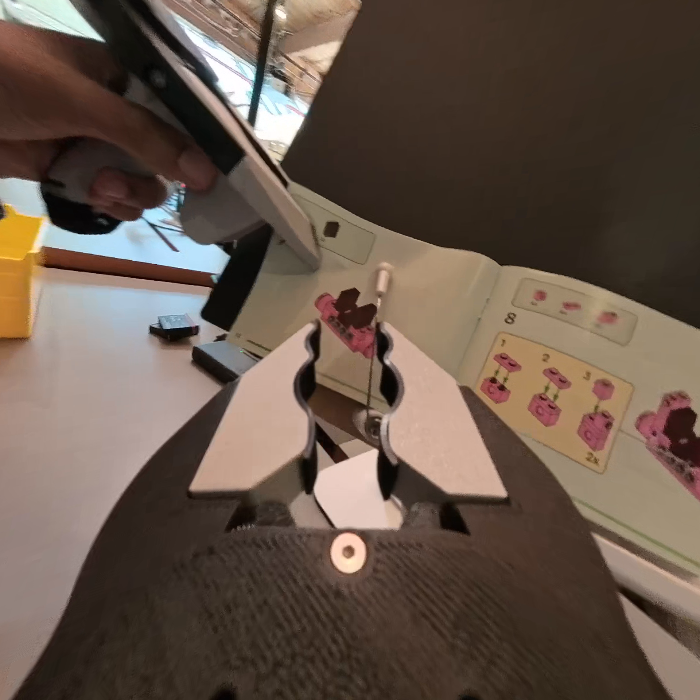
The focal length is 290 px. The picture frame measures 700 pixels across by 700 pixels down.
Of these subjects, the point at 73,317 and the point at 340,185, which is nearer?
the point at 340,185

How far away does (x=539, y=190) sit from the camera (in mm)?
168

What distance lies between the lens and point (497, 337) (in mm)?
157

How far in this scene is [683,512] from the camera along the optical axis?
0.125 metres

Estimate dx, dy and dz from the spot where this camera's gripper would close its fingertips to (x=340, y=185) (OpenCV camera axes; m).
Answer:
(-0.006, -0.094, 0.042)

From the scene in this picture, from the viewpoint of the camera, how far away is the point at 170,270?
0.635 meters

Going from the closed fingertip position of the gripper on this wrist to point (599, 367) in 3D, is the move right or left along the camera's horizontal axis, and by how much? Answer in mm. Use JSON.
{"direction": "right", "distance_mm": 122}

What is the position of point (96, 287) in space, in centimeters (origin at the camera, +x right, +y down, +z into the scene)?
(-42.9, -10.7, 49.8)

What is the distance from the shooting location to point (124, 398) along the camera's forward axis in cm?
30.0

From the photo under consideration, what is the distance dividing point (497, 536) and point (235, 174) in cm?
16.6

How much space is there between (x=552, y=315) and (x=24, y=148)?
28.3 centimetres

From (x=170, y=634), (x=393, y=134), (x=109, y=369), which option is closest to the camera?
(x=170, y=634)

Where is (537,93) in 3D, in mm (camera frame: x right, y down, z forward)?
(112, -154, 176)

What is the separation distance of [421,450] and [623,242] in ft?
0.552

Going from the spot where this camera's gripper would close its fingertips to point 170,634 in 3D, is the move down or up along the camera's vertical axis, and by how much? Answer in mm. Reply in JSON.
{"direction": "down", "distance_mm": 54}

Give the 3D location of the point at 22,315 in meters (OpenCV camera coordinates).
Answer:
(-0.349, -0.036, 0.313)

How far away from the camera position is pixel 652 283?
5.74 inches

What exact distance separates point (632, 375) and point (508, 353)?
0.178 feet

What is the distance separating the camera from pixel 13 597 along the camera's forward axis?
0.153m

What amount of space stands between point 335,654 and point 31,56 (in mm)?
222

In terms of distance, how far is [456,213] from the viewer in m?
0.177

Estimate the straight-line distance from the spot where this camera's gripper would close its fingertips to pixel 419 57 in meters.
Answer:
0.192

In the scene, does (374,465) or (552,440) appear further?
(374,465)

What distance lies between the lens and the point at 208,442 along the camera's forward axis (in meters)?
0.074

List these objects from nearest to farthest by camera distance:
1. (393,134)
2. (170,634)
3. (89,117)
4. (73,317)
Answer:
(170,634) → (89,117) → (393,134) → (73,317)

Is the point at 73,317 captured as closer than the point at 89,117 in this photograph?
No

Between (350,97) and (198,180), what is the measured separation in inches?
5.02
